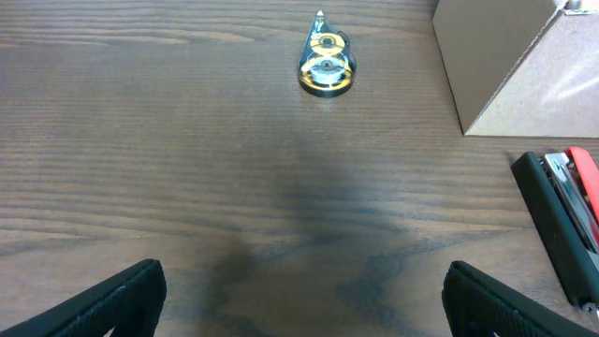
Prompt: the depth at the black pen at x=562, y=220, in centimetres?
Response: 17.2

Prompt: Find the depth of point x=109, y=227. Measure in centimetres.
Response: 19.2

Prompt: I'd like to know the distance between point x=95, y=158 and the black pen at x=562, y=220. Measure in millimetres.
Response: 303

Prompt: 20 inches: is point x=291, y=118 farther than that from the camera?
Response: No.

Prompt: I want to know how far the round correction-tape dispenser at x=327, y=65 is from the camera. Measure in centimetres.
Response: 24.0

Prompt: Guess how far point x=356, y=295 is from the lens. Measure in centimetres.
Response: 17.0

